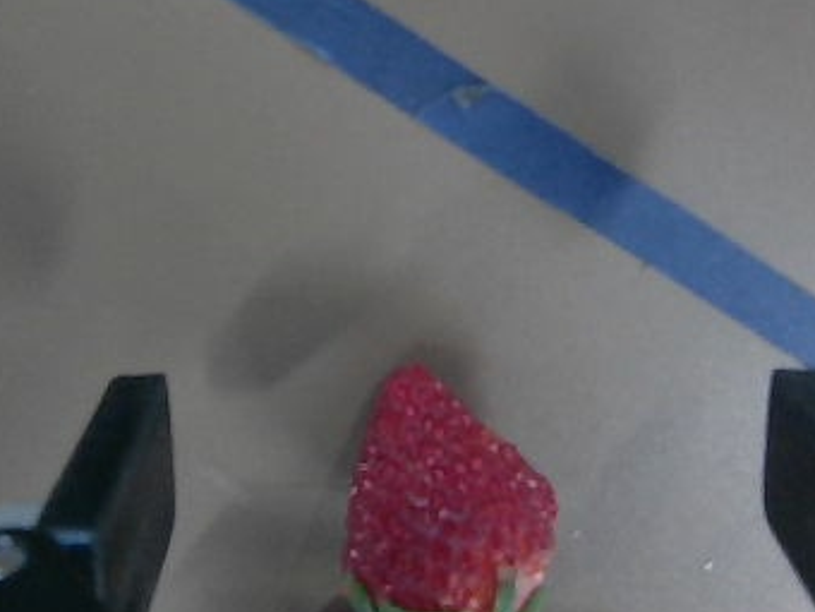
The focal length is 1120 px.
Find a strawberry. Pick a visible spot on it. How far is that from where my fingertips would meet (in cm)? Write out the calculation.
Where the fingertips would meet: at (466, 415), depth ≈ 15.9 cm
Strawberry: at (449, 517), depth ≈ 14.9 cm
Ahead = object depth - fingertip depth = 14.9 - 15.9 = -1.0 cm
Right of the fingertips ≈ -0.3 cm
Down from the fingertips ≈ 1.1 cm
Distance = sqrt(ahead^2 + right^2 + down^2) = sqrt((-1.0)^2 + (-0.3)^2 + 1.1^2) = 1.5 cm
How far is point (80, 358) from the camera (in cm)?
16.2
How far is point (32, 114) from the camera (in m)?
0.15
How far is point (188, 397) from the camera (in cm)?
16.7
